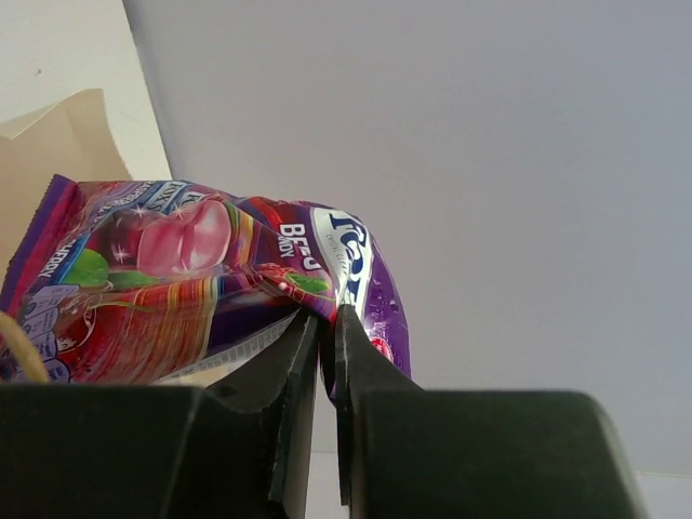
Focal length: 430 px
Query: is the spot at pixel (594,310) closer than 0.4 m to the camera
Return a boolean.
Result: false
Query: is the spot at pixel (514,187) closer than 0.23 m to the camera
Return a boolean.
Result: false
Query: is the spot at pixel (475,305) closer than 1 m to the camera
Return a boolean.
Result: true
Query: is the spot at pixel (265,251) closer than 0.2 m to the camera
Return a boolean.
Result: true
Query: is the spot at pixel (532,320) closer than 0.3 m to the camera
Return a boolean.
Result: false
